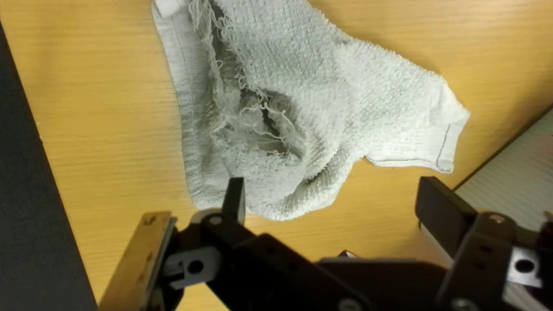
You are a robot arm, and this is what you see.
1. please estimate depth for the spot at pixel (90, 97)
27.0 cm
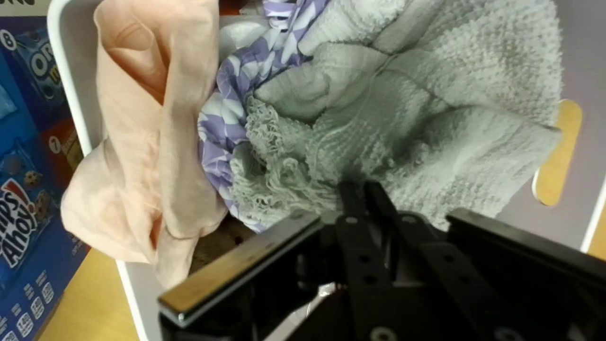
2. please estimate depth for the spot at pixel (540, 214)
34.6 cm
